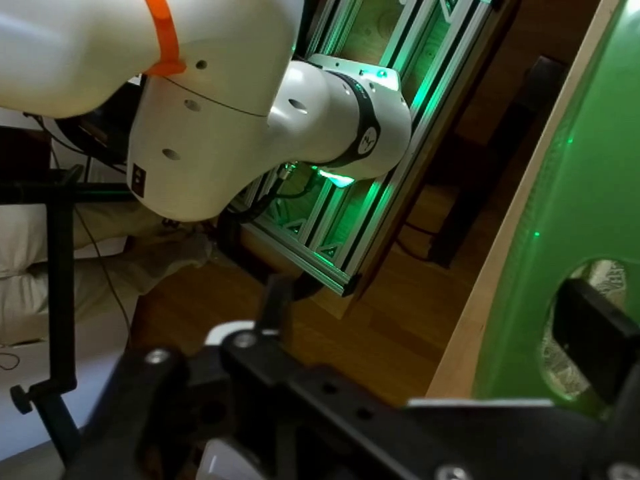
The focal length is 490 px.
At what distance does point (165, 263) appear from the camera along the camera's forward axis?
1693 mm

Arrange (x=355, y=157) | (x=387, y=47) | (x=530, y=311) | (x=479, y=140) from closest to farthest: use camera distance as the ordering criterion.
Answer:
(x=530, y=311) → (x=355, y=157) → (x=387, y=47) → (x=479, y=140)

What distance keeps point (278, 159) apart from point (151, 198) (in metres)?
0.138

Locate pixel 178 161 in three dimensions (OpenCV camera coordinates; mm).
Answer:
(-124, -69, 433)

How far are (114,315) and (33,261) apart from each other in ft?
3.427

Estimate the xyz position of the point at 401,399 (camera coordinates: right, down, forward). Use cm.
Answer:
(27.6, 54.4, 165.9)

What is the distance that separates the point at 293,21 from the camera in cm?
41.5

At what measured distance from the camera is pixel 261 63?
16.32 inches

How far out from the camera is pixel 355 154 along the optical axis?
625 mm

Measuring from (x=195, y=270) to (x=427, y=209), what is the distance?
1082 millimetres

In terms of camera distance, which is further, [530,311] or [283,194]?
[283,194]

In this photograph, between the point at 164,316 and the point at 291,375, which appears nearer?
the point at 291,375

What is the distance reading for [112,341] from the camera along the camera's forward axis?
2274 mm

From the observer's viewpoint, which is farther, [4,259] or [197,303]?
[197,303]

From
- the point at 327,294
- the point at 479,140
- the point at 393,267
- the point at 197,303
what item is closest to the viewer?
the point at 327,294

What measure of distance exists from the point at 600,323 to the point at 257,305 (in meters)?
1.870

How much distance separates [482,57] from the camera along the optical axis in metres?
0.701

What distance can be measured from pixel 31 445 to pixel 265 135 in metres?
2.330

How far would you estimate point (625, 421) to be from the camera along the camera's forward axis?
80 millimetres

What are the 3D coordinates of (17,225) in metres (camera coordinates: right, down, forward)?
(-0.727, -0.036, 1.190)

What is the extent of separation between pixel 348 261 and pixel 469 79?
1.071ft

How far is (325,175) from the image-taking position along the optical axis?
76.2 cm

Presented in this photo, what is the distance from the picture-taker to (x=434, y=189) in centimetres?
149.4
